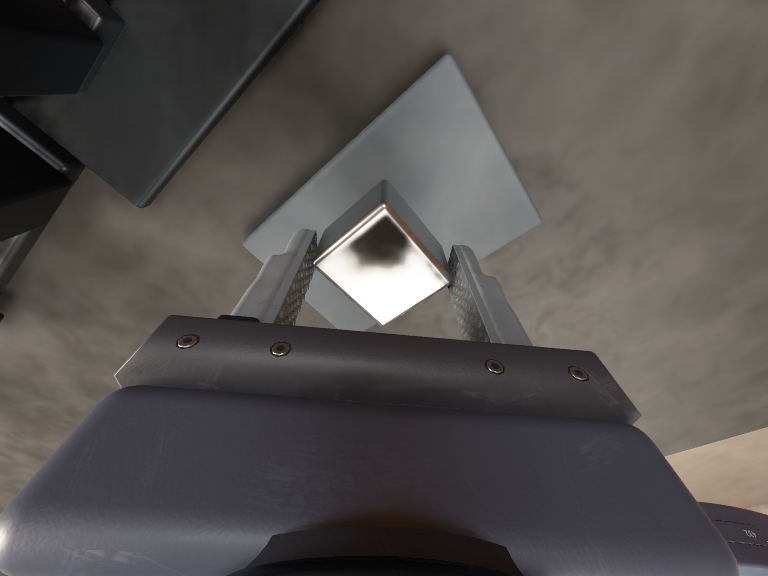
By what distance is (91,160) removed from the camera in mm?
200

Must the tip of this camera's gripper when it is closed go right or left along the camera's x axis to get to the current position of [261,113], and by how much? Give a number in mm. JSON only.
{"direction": "left", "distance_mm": 75}

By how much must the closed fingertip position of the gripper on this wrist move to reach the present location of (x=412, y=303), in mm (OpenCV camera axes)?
(14, 26, -11)

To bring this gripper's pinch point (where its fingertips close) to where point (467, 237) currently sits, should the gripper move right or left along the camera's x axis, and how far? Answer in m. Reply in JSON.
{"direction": "right", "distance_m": 0.059}

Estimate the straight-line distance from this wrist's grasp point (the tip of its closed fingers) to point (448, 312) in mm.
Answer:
129

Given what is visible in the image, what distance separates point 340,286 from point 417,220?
51 mm

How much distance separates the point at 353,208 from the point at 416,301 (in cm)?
5.6

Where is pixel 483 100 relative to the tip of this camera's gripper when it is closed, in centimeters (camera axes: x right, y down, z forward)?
(6.0, -9.4, 2.1)

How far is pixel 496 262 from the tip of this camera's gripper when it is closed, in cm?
12.0

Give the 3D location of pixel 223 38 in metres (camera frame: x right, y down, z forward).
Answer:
(-0.086, -0.133, 0.164)

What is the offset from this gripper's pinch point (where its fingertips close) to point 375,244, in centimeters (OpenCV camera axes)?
(-0.3, -0.1, -2.9)

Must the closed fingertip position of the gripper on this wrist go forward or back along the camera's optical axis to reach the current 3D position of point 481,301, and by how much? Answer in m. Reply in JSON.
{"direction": "back", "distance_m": 0.044}

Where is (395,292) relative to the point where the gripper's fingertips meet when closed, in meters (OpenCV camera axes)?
(0.006, 0.020, -0.015)

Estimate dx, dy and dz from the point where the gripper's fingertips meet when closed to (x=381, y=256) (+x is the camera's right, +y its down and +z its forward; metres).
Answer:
(-0.001, 0.004, -0.026)

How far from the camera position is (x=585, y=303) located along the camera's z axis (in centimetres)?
26.2

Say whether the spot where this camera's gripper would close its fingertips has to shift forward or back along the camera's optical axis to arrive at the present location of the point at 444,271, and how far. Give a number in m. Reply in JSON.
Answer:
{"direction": "back", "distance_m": 0.020}

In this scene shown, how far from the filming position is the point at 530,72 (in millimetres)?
176

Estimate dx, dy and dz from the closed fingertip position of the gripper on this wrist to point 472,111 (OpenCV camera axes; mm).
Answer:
(51, -82, 12)

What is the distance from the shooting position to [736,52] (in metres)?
0.17

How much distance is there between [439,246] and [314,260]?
0.220ft
